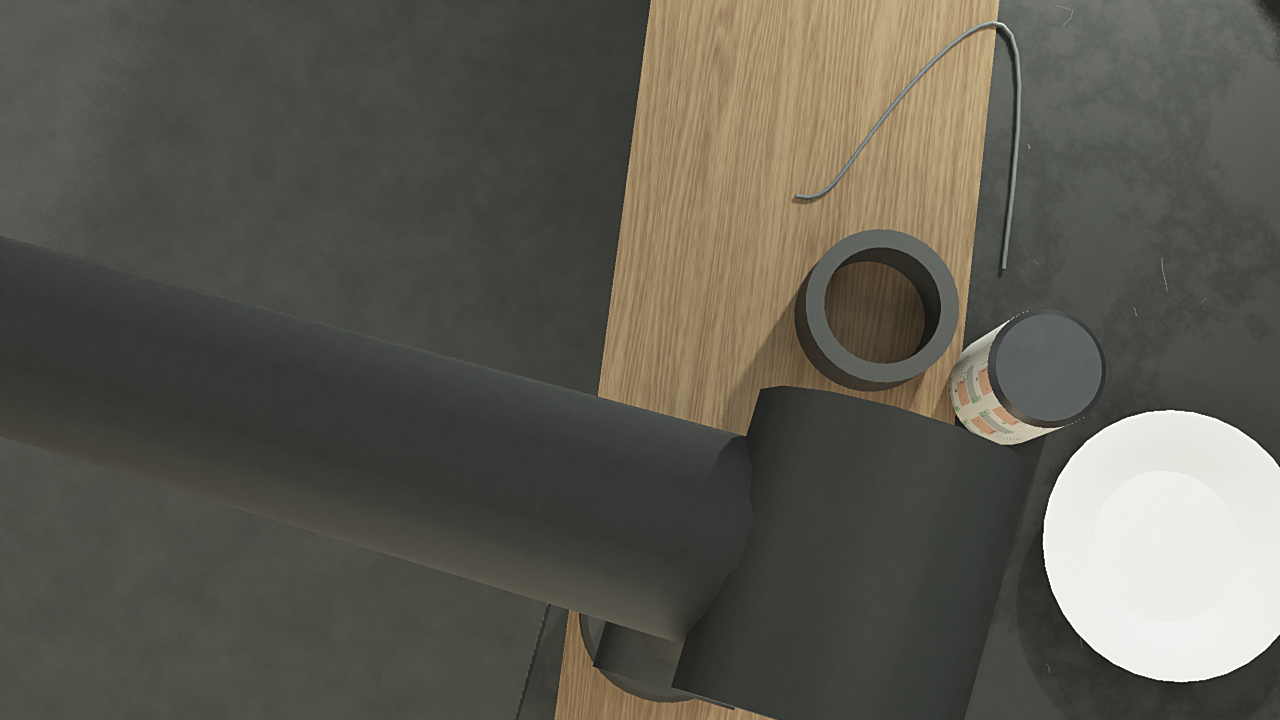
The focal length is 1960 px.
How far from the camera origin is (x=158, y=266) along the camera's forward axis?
82.30 inches

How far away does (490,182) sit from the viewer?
6.988 ft

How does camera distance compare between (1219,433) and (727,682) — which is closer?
(727,682)

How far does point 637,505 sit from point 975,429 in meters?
0.75

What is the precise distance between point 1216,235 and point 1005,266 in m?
0.15

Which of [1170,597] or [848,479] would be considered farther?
[1170,597]

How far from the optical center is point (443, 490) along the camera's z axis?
1.897 ft

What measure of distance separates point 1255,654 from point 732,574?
2.688 feet

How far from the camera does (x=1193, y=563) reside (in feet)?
4.24

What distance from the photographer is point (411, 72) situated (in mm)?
2141

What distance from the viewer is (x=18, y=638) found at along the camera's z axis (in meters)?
2.02

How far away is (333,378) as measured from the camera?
23.46 inches

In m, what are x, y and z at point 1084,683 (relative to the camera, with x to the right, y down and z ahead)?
(0.291, 0.212, 1.280)

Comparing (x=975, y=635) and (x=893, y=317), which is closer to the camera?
(x=975, y=635)

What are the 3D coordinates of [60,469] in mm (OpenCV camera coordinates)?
(-608, 115, 2053)

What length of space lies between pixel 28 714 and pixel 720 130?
1109 millimetres

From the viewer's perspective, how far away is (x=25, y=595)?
6.666ft
